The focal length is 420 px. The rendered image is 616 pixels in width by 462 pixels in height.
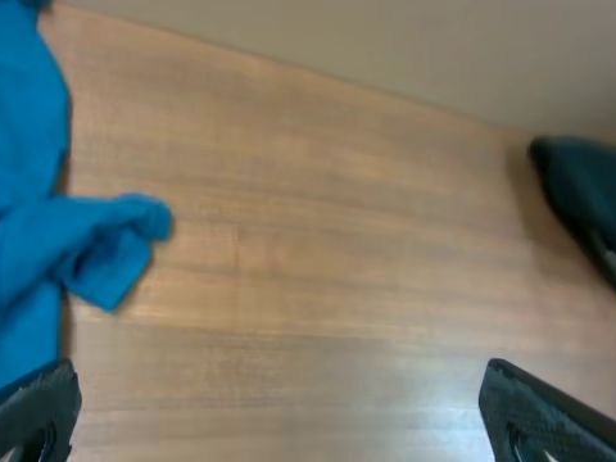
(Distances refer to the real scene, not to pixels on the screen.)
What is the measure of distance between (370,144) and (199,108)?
221 mm

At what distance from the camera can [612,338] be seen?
52.9 cm

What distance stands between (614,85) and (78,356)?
792mm

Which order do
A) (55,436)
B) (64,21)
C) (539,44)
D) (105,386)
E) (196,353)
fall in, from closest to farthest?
(55,436) < (105,386) < (196,353) < (64,21) < (539,44)

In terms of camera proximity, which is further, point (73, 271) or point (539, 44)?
point (539, 44)

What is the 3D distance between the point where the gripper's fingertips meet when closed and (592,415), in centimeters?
5.9

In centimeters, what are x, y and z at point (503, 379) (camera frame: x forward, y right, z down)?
(8.9, 4.1, 3.1)

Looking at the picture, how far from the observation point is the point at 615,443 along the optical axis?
0.204ft

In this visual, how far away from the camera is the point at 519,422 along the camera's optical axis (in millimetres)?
83

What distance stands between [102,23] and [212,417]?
1.493 feet

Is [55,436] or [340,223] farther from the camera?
[340,223]

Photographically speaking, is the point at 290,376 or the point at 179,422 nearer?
the point at 179,422

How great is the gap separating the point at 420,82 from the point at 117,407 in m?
0.569

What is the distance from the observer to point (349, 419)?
339 mm

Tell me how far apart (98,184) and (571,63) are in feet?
2.124

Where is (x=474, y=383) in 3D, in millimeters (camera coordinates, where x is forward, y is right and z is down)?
(408, 159, 146)

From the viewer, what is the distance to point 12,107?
35.3 centimetres

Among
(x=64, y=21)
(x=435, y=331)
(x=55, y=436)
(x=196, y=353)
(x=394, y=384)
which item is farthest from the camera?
(x=64, y=21)

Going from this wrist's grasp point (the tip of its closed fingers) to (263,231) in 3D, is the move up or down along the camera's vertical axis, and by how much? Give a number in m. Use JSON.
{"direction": "up", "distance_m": 0.033}

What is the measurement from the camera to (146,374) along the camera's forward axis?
295mm

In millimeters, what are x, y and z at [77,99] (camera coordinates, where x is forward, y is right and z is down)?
(401, -231, -132)

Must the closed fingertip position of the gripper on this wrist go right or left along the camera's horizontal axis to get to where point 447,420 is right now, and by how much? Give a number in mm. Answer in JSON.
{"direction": "right", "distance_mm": 130}

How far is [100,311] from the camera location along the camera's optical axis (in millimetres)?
304

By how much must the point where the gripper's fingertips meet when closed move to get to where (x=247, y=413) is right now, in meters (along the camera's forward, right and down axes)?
(0.213, -0.039, 0.103)

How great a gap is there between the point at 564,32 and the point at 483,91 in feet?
0.394

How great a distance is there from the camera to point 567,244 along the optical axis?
60.3cm

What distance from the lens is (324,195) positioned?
18.30 inches
